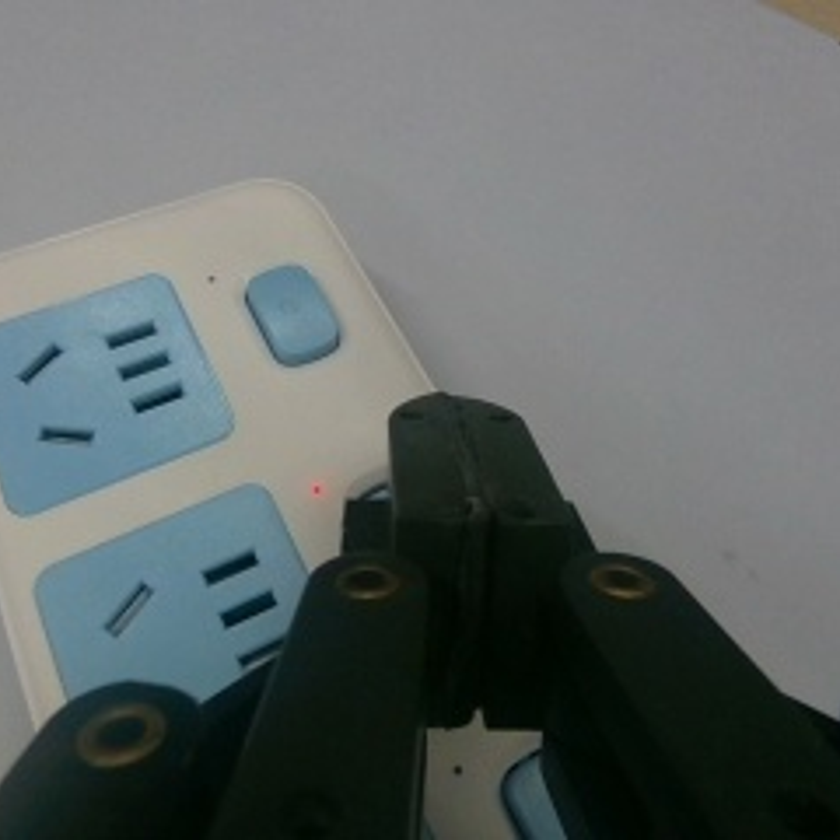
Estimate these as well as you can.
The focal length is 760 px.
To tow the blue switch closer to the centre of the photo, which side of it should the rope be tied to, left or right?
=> right
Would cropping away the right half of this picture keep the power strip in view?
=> yes
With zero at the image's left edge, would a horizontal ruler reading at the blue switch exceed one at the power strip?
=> yes
